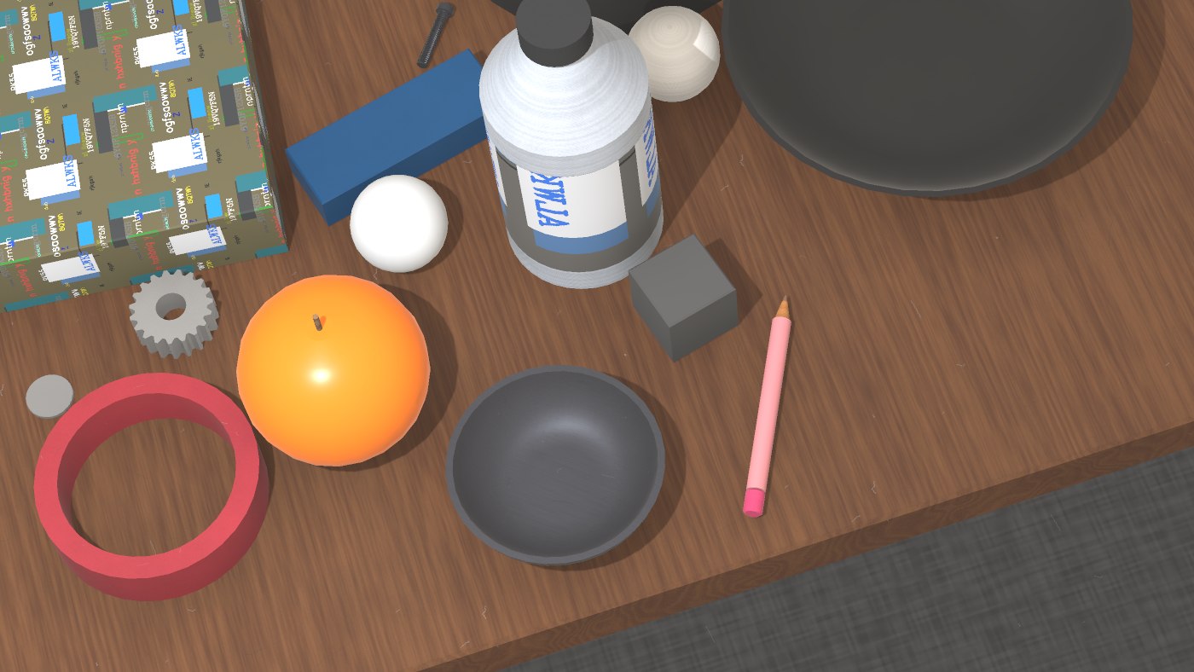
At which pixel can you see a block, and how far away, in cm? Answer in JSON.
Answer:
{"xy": [392, 136], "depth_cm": 129.2}

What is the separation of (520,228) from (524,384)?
69 millimetres

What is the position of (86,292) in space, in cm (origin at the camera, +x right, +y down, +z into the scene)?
(-22.6, -1.9, 128.7)

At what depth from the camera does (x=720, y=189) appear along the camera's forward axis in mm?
1290

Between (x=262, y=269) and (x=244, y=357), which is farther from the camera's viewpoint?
(x=262, y=269)

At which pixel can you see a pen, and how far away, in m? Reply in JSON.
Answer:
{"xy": [767, 412], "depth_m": 1.227}

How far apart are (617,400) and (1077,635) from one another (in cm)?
103.6

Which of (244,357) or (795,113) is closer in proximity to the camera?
(244,357)

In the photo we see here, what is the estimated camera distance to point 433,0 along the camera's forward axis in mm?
1350

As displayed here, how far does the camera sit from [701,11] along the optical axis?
1.335 m

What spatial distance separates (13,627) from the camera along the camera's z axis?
1216 mm

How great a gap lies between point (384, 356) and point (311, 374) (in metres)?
0.031

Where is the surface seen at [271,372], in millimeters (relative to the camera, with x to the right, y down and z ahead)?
(-133, 15, 1187)

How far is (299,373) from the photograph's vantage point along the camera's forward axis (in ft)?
3.878

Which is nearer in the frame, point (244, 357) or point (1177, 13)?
point (244, 357)

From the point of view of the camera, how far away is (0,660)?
1209 millimetres

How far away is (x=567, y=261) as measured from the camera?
1251 mm

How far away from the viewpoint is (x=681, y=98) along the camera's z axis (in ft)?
4.250

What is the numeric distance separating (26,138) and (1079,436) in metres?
0.477
